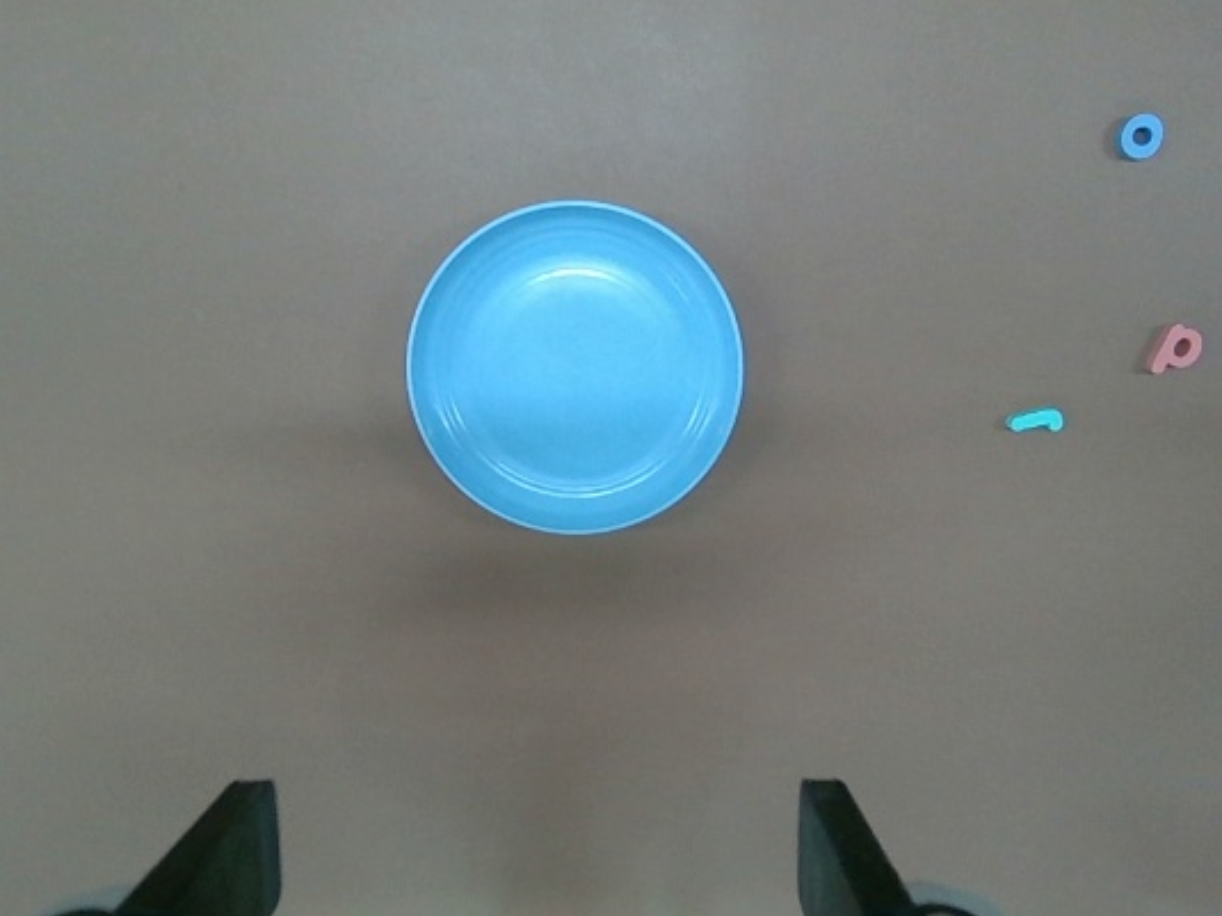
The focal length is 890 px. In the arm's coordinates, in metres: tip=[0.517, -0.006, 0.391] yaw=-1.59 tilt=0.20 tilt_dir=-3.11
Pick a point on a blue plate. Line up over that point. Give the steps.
Blue plate: at (572, 364)
Where the gripper would land: (571, 380)
Gap right in the image ≈ 0.002 m
Gap up in the image ≈ 0.010 m
Image right, in the arm's axes = (cos(yaw), sin(yaw)) = (cos(-1.59), sin(-1.59)) = (-0.019, -1.000)
Image up, in the arm's axes = (-sin(yaw), cos(yaw)) = (1.000, -0.019)
Move = gap right · image right + gap up · image up = 0.002 · (-0.019, -1.000) + 0.010 · (1.000, -0.019) = (0.010, -0.002) m
New position = tip + move = (0.517, -0.006) + (0.010, -0.002) = (0.527, -0.008) m
Distance to move = √(0.010² + (-0.002)²) = 0.010 m
Already lined up (within 0.02 m)? 0.010 < 0.02, so yes
